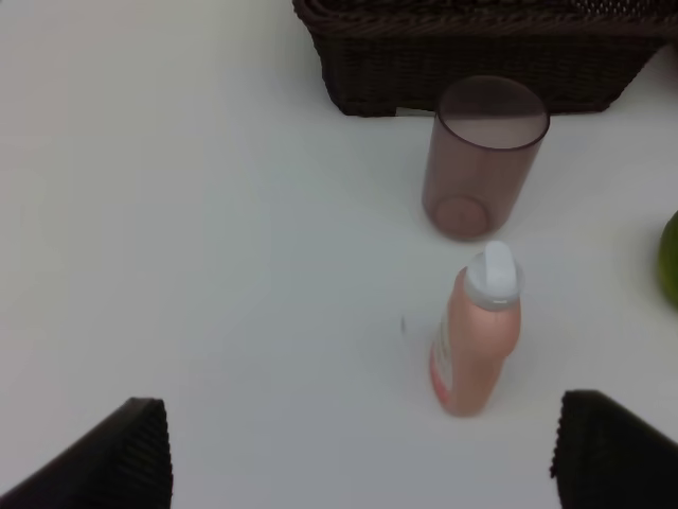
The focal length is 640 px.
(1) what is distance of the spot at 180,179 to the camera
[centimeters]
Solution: 48.8 cm
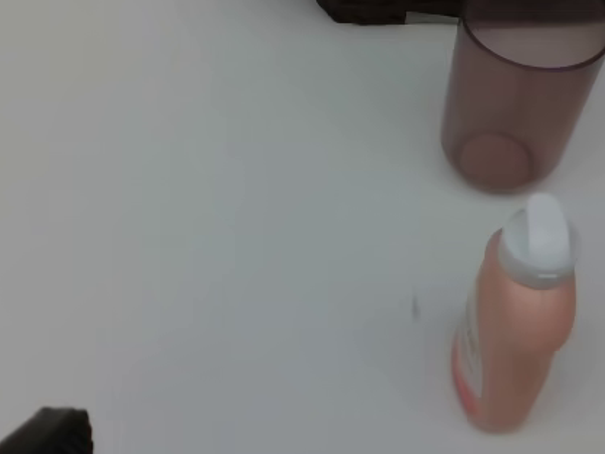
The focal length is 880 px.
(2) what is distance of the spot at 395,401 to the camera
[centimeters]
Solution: 39.9 cm
